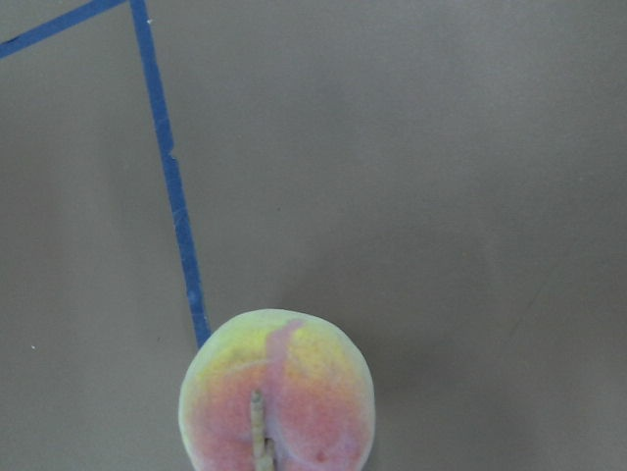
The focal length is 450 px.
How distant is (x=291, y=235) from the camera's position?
0.24 m

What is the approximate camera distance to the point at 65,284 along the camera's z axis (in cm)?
28.3

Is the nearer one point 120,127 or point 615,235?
point 615,235

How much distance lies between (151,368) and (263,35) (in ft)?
0.66

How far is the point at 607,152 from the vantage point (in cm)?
20.7

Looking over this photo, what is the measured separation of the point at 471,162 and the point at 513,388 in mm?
110

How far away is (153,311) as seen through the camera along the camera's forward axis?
0.27m

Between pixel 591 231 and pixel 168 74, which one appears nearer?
pixel 591 231

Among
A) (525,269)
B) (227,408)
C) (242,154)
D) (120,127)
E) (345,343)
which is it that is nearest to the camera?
(227,408)

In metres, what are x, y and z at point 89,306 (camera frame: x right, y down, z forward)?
(-0.138, 0.045, 0.278)

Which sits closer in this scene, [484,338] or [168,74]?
[484,338]

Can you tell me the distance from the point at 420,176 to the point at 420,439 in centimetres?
13.1

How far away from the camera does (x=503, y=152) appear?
0.22m

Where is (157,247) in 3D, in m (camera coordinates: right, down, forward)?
(-0.092, 0.008, 0.266)

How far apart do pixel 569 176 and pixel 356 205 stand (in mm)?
101

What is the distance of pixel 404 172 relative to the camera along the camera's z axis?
0.755 feet

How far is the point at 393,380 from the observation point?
22.9 centimetres

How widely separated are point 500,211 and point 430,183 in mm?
36

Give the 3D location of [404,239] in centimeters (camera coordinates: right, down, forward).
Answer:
(4.6, 0.3, 22.9)

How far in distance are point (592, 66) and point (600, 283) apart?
0.329 ft

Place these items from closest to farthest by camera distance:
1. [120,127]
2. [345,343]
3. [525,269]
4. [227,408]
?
[227,408]
[345,343]
[525,269]
[120,127]

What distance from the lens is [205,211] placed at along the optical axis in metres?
0.26

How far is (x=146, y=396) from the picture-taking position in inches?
10.46
